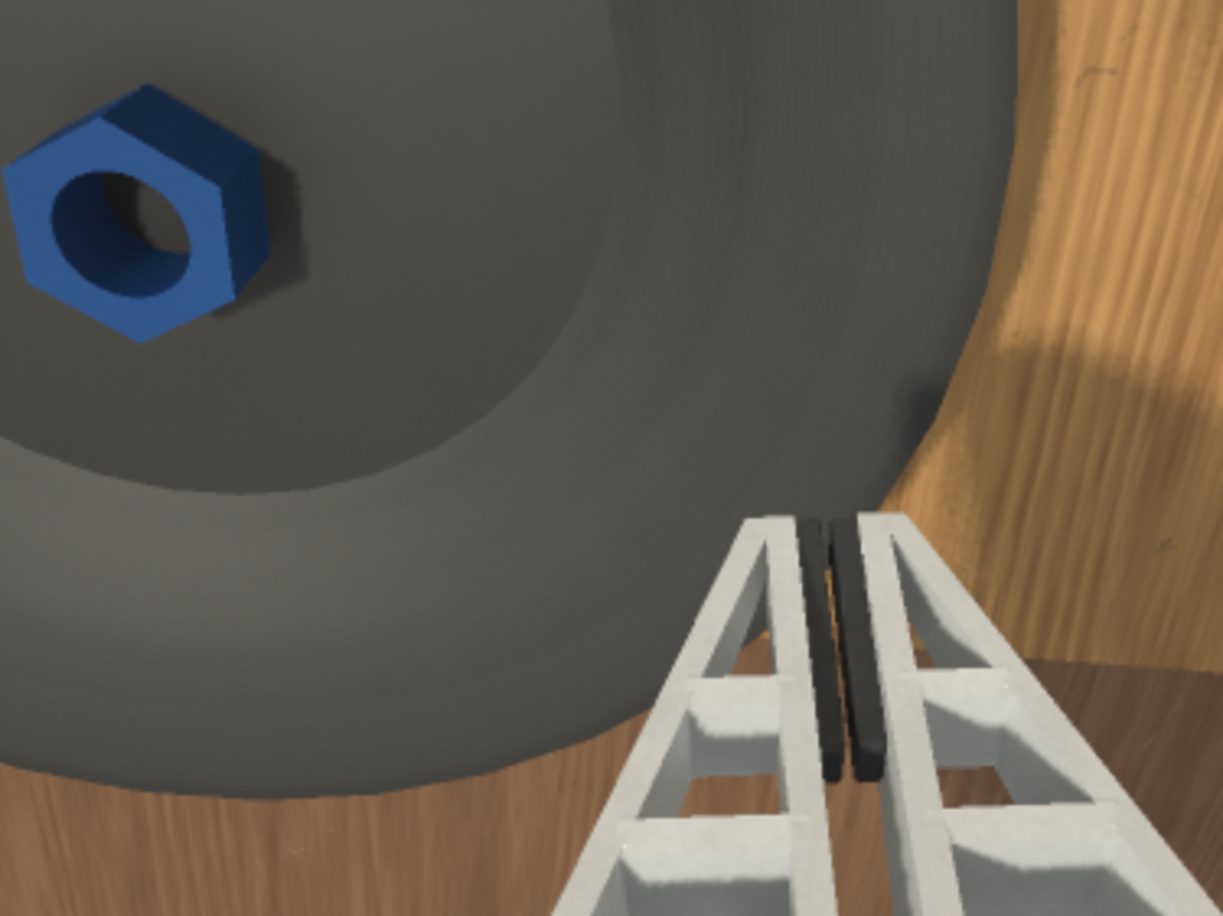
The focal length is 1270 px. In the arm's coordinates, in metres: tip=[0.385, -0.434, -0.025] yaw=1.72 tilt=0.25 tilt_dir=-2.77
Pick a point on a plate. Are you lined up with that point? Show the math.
Plate: at (474, 63)
Spot straight below the gripper: (808, 284)
Error right in the image ≈ -0.041 m
Error up in the image ≈ 0.025 m
Image right, in the arm's axes = (cos(yaw), sin(yaw)) = (cos(1.72), sin(1.72)) = (-0.149, 0.989)
Image up, in the arm's axes = (-sin(yaw), cos(yaw)) = (-0.989, -0.149)
Move = error right × image right + error up × image up = -0.041 × (-0.149, 0.989) + 0.025 × (-0.989, -0.149) = (-0.019, -0.044) m
Target = tip + move = (0.385, -0.434) + (-0.019, -0.044) = (0.366, -0.478) m
Length of the move = √((-0.019)² + (-0.044)²) = 0.048 m
Lined up (within 0.02 m)? 0.048 ≥ 0.02, so no
